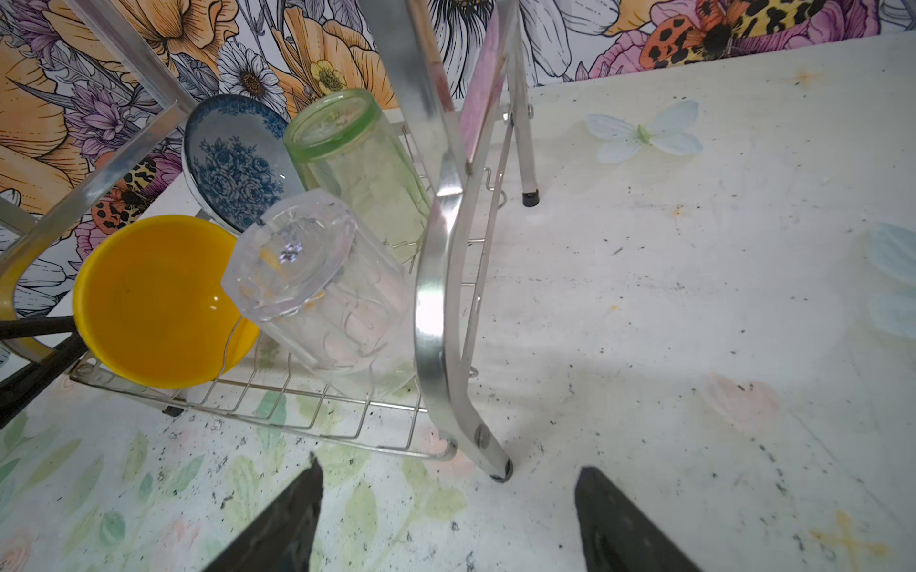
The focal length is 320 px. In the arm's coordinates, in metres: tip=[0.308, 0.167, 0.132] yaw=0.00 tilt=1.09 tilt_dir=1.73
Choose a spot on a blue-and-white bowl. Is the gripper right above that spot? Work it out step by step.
Blue-and-white bowl: pixel (240, 168)
Going straight down, the gripper lands at: (504, 511)
Error right in the image ≈ -0.214 m
Error up in the image ≈ 0.267 m
Image right, in the arm's axes = (cos(yaw), sin(yaw)) = (cos(0.00), sin(0.00)) = (1.000, 0.000)
Image up, in the arm's axes = (-sin(yaw), cos(yaw)) = (0.000, 1.000)
Move = error right × image right + error up × image up = -0.214 × (1.000, 0.000) + 0.267 × (0.000, 1.000) = (-0.214, 0.267) m
Target = tip + move = (0.308, 0.167) + (-0.214, 0.267) = (0.094, 0.434) m
Length of the move = √((-0.214)² + 0.267²) = 0.342 m
Lined up (within 0.02 m)? 0.342 ≥ 0.02, so no
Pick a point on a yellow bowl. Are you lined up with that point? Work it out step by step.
Yellow bowl: pixel (157, 314)
Going straight down, the gripper lands at: (504, 511)
Error right in the image ≈ -0.221 m
Error up in the image ≈ 0.112 m
Image right, in the arm's axes = (cos(yaw), sin(yaw)) = (cos(0.00), sin(0.00)) = (1.000, 0.000)
Image up, in the arm's axes = (-sin(yaw), cos(yaw)) = (0.000, 1.000)
Move = error right × image right + error up × image up = -0.221 × (1.000, 0.000) + 0.112 × (0.000, 1.000) = (-0.221, 0.112) m
Target = tip + move = (0.308, 0.167) + (-0.221, 0.112) = (0.087, 0.279) m
Length of the move = √((-0.221)² + 0.112²) = 0.248 m
Lined up (within 0.02 m)? 0.248 ≥ 0.02, so no
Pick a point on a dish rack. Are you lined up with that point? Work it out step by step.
Dish rack: pixel (373, 422)
Going straight down, the gripper lands at: (504, 511)
Error right in the image ≈ -0.094 m
Error up in the image ≈ 0.057 m
Image right, in the arm's axes = (cos(yaw), sin(yaw)) = (cos(0.00), sin(0.00)) = (1.000, 0.000)
Image up, in the arm's axes = (-sin(yaw), cos(yaw)) = (0.000, 1.000)
Move = error right × image right + error up × image up = -0.094 × (1.000, 0.000) + 0.057 × (0.000, 1.000) = (-0.094, 0.057) m
Target = tip + move = (0.308, 0.167) + (-0.094, 0.057) = (0.214, 0.224) m
Length of the move = √((-0.094)² + 0.057²) = 0.110 m
Lined up (within 0.02 m)? 0.110 ≥ 0.02, so no
